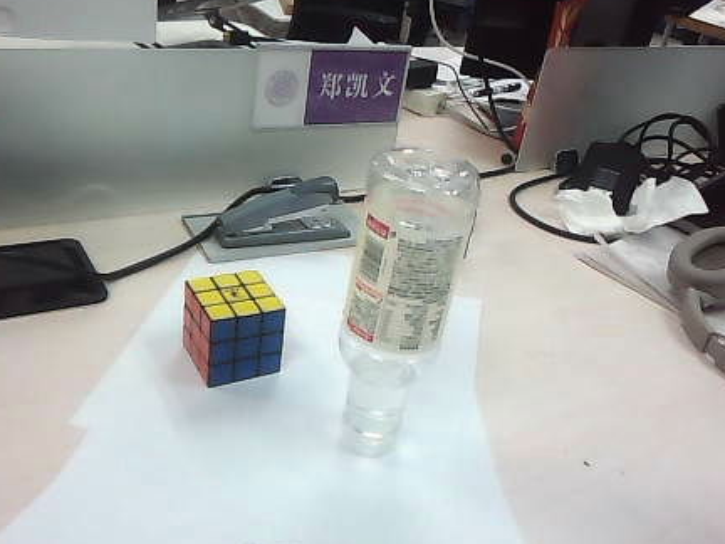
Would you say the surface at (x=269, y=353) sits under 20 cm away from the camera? No
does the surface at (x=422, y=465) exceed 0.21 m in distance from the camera Yes
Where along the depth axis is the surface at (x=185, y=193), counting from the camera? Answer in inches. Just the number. 30.5
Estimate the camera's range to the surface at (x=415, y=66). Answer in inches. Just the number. 45.5
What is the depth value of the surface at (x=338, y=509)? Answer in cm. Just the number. 46.2
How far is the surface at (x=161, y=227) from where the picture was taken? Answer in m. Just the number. 0.736
